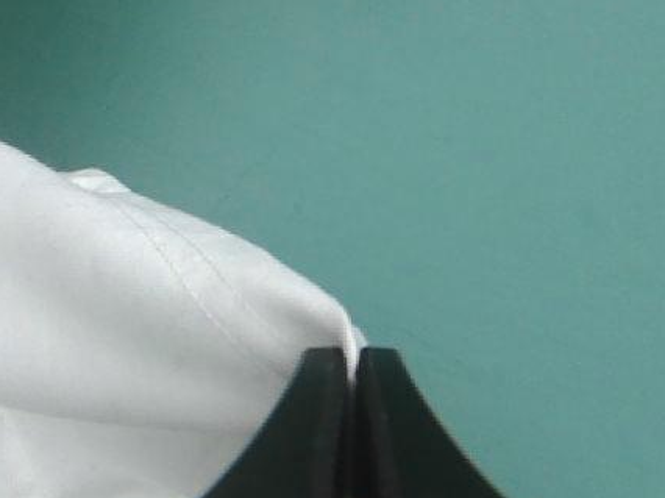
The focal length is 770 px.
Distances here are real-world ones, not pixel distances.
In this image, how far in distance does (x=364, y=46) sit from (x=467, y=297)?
100 millimetres

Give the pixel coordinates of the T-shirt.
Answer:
(127, 316)

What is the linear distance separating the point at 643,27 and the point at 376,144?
120 mm

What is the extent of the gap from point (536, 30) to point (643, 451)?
0.161 metres

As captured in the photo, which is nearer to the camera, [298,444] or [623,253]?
[298,444]

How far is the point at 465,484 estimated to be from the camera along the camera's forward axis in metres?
0.083

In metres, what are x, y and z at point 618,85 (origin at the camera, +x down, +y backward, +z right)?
(-0.064, -0.297, 0.112)

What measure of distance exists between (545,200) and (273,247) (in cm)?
10.3

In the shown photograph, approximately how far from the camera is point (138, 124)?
26.8 cm

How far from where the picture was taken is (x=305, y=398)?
0.101 meters

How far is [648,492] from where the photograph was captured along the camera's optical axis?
0.282m

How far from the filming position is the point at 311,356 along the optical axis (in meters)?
0.115

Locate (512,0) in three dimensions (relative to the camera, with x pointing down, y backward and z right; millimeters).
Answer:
(-97, -295, 70)

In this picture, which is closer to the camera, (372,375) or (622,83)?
(372,375)

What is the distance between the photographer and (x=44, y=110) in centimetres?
26.4

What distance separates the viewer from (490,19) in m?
0.293

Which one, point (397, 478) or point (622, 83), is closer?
point (397, 478)

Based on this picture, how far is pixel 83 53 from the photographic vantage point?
0.268 m
